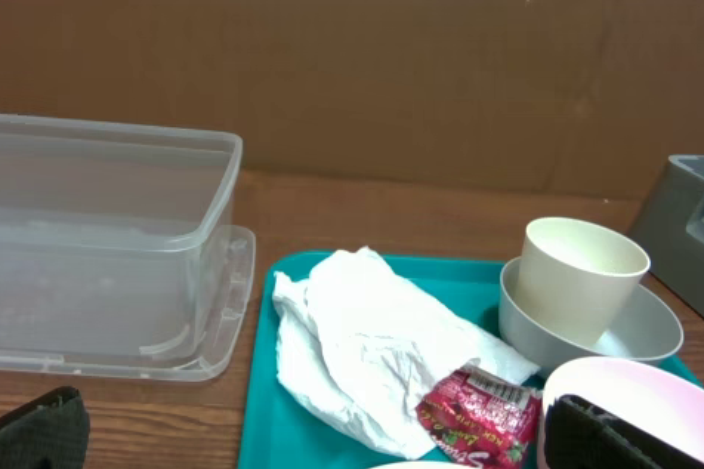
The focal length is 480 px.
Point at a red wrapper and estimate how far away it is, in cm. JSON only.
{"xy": [476, 413], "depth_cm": 26.5}
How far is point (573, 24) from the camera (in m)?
0.524
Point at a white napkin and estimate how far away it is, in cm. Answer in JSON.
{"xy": [374, 341], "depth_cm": 31.0}
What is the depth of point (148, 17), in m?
0.519
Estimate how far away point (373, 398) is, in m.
0.286
